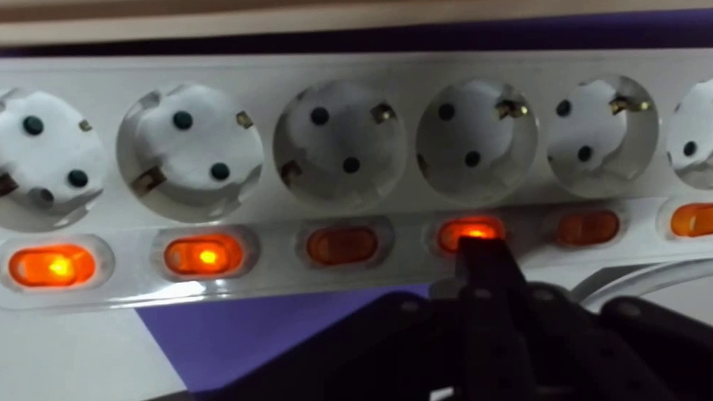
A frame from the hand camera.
Let me check the distance from pixel (258, 211) to pixel (252, 2).
1: 7.0 cm 2: 14.7 cm 3: 30.8 cm 4: 64.4 cm
Answer:
1
How far off is pixel (515, 13) from whoever took this picture?
1: 16.4 cm 2: 7.9 cm
Answer:
1
Which object has the greater depth, pixel (252, 2) or pixel (237, 95)?
1: pixel (252, 2) 2: pixel (237, 95)
Answer:
1
At what distance from the camera does pixel (226, 247) appear?
1: 16.0 cm 2: 5.0 cm 3: 9.0 cm
Answer:
1
Does pixel (258, 211) sit beyond the 7 cm mark from the camera?
1: No 2: Yes
Answer:
2
Range to pixel (26, 393)?
1: 20.4 cm 2: 9.7 cm
Answer:
1
